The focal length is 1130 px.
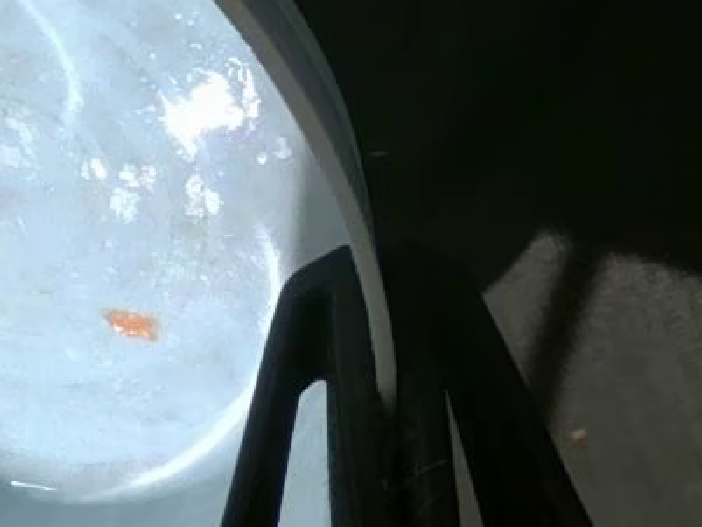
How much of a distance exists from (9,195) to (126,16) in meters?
0.035

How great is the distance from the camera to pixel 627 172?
156mm

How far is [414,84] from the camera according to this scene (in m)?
0.165

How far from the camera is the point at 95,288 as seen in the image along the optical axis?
0.559 feet

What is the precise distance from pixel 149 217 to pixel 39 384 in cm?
3.6

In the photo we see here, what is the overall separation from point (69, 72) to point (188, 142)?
0.063 ft

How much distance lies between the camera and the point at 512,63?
0.158 m

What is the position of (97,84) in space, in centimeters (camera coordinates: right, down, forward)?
(-3.5, -2.5, 15.7)

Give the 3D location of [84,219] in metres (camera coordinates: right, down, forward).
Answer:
(-0.040, -0.006, 0.167)

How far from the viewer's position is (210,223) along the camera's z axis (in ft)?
0.533

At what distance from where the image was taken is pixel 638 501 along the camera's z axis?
0.569ft

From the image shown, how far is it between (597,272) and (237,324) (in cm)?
5.3

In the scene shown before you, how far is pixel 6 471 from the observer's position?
0.182 m

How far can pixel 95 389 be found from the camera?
176mm

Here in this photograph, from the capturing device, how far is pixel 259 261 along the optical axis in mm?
163

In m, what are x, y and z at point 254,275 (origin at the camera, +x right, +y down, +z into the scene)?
(-0.014, 0.002, 0.164)
